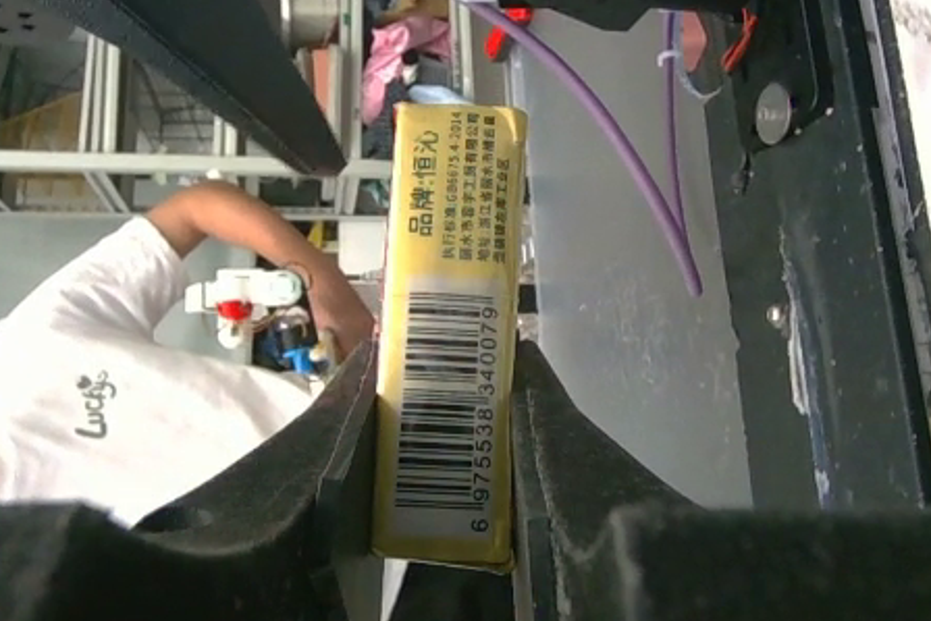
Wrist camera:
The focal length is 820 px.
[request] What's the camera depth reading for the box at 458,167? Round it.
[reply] About 12 centimeters
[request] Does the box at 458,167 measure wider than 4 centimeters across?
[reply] No
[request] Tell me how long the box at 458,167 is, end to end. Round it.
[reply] About 6 centimeters
